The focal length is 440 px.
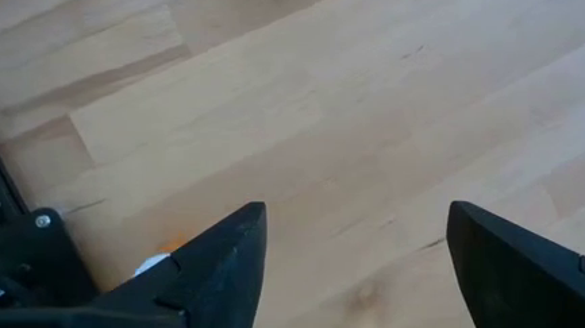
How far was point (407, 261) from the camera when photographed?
398mm

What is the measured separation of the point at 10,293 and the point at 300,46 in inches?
10.96

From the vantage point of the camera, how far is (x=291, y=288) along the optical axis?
0.38 meters

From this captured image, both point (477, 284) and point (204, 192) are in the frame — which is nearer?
point (477, 284)

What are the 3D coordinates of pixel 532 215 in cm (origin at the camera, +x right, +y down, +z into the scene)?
(23.4, 5.0, 41.5)

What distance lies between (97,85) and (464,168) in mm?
327

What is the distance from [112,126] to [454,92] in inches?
11.81

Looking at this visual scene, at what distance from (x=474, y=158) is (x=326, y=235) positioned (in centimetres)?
15.8

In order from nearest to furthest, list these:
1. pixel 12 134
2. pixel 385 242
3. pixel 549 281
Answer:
pixel 549 281
pixel 12 134
pixel 385 242

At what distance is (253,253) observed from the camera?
0.300ft

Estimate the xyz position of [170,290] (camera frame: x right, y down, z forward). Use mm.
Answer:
(-17, 18, 65)

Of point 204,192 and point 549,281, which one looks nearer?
point 549,281

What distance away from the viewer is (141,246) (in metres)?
0.36

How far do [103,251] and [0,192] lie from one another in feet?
0.28

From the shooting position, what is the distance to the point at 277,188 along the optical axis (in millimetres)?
379

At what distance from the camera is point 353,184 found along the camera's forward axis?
388mm

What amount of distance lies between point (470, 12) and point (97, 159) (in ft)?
1.16

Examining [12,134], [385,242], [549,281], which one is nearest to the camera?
[549,281]

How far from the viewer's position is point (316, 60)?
0.38 metres

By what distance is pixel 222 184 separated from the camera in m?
0.37

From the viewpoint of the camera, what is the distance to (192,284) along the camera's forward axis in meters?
0.07

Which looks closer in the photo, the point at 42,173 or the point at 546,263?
the point at 546,263

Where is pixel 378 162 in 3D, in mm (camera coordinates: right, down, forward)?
(78, -1, 390)
